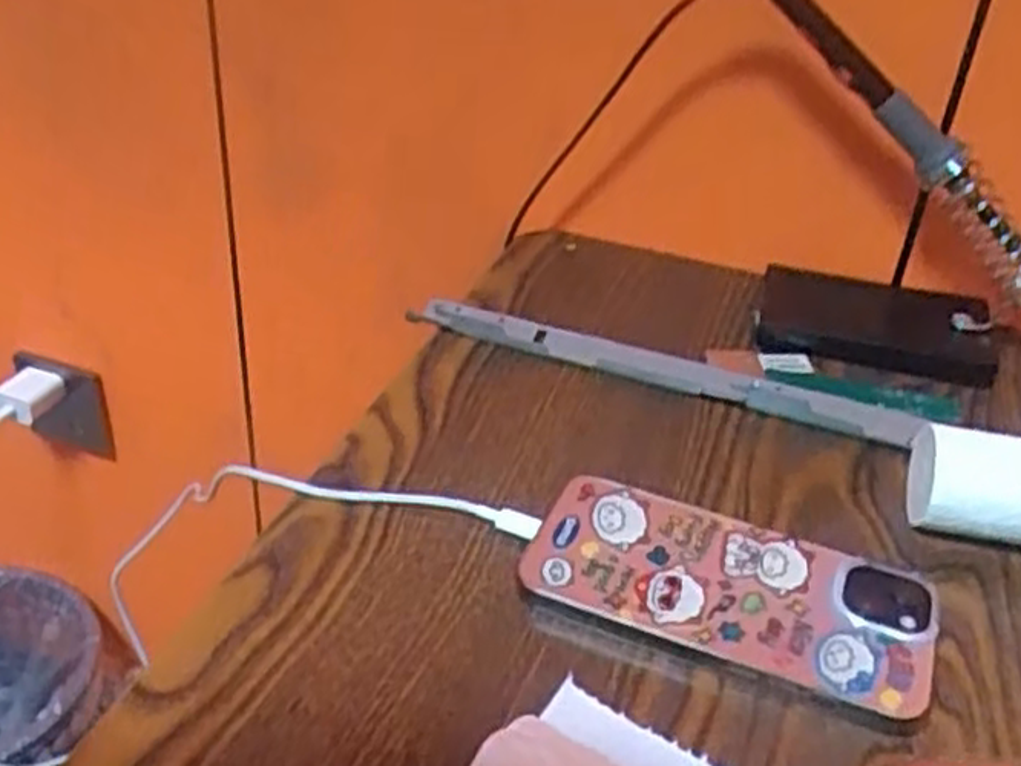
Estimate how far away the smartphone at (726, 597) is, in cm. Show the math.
Edges: (538, 529), (934, 661)
Physical size across the view ≈ 15.0 cm
Apparent size = √((934 − 538)² + (661 − 529)²) = 417 px
Focal length ≈ 1050 px
Distance = focal length × physical size ÷ apparent size = 1050 × 15.0 ÷ 417 = 37.8 cm
